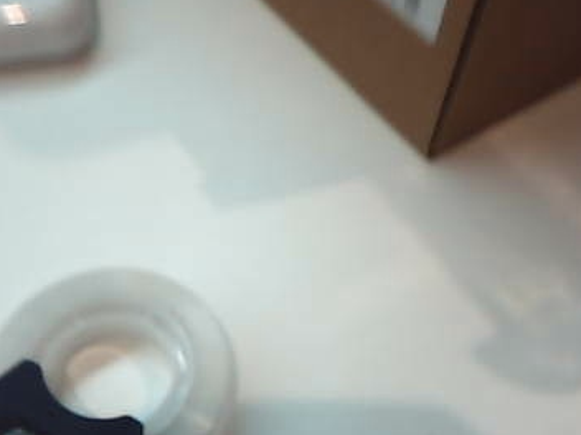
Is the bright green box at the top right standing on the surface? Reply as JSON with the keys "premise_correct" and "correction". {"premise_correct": false, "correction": "The box at the top right is brown, not bright green."}
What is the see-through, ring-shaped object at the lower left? A roll of clear tape
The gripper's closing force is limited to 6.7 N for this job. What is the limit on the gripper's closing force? 6.7 N
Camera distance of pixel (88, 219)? 18.4 centimeters.
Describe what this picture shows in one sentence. A blurry close view of a white surface with a roll of clear tape at the lower left, part of a brown box at the upper right, and the rounded corner of a grey object at the upper left.
